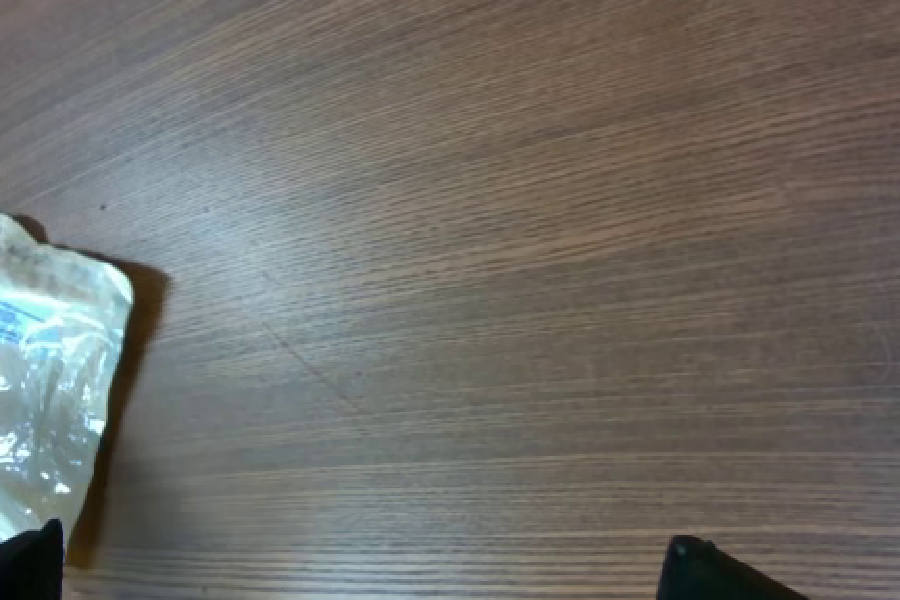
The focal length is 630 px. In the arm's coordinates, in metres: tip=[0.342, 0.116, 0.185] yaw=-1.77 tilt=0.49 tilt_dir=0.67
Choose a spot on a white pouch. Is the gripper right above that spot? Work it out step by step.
White pouch: pixel (0, 460)
Where the gripper would land: (531, 366)
Gap right in the image ≈ -0.321 m
Gap up in the image ≈ -0.079 m
Image right, in the arm's axes = (cos(yaw), sin(yaw)) = (cos(-1.77), sin(-1.77)) = (-0.198, -0.980)
Image up, in the arm's axes = (-sin(yaw), cos(yaw)) = (0.980, -0.198)
Move = gap right * image right + gap up * image up = -0.321 * (-0.198, -0.980) + (-0.079) * (0.980, -0.198) = (-0.014, 0.330) m
New position = tip + move = (0.342, 0.116) + (-0.014, 0.330) = (0.328, 0.446) m
Distance to move = sqrt((-0.014)^2 + 0.330^2) = 0.330 m
Lined up (within 0.02 m)? 0.330 >= 0.02, so no
